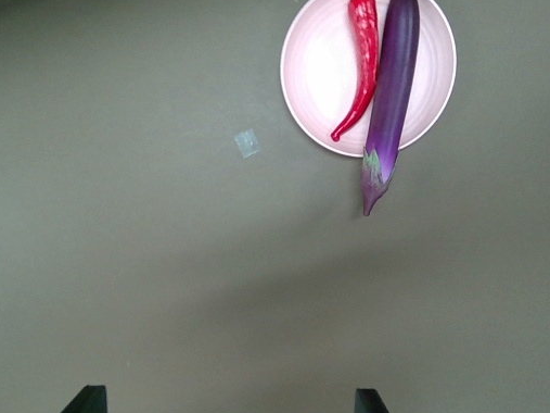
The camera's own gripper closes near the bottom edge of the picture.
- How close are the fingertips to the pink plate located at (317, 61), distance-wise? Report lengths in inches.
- 17 inches
